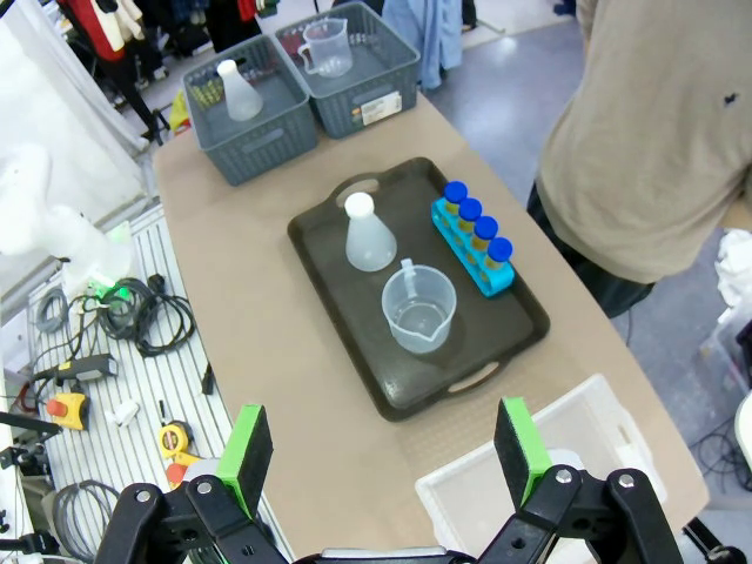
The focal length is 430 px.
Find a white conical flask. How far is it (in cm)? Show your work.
Position in the image: (368, 236)
Edge pixels: (347, 232), (391, 231)
Apparent span = √((391 - 347)² + (232 - 231)²) = 44 px
Actual span ≈ 6.9 cm
Depth = focal length × actual span / apparent span = 430 × 6.9 / 44 = 67.4 cm
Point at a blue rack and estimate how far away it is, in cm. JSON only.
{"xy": [474, 252], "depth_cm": 62.3}
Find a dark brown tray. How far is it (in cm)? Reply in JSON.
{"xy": [341, 276], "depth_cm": 69.8}
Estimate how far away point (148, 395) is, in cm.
80.4
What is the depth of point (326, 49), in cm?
81.7
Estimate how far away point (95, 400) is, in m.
0.81
